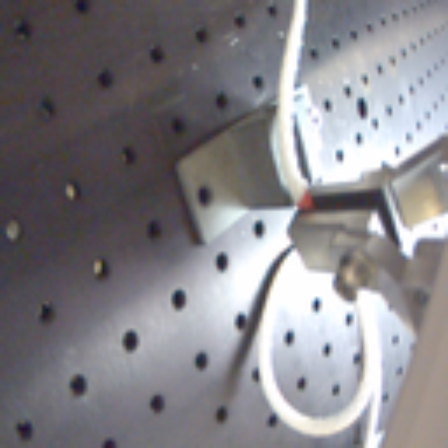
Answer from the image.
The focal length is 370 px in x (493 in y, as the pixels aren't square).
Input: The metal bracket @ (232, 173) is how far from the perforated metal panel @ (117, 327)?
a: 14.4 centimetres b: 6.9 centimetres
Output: b
